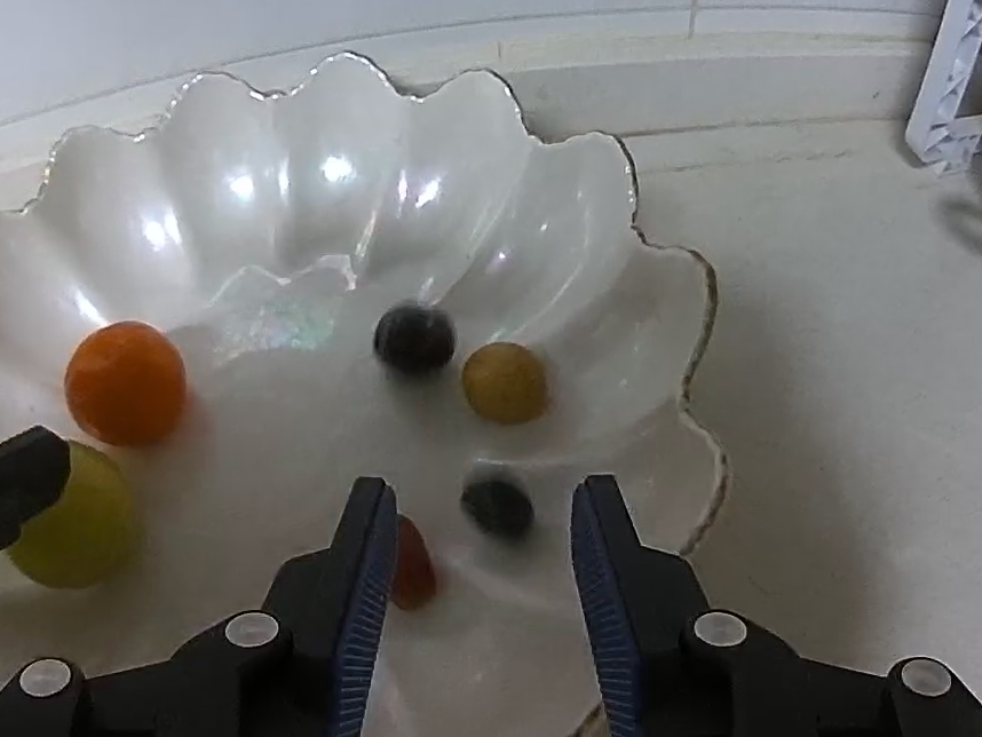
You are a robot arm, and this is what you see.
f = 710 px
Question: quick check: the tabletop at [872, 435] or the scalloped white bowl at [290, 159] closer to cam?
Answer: tabletop

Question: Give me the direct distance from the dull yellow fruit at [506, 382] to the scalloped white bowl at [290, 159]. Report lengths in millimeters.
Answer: 136

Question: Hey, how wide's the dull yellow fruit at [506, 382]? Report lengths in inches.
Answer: 1.1

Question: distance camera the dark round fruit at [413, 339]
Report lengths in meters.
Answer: 0.239

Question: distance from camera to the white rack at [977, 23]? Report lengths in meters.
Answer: 0.242

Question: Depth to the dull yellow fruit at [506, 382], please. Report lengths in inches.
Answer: 8.8

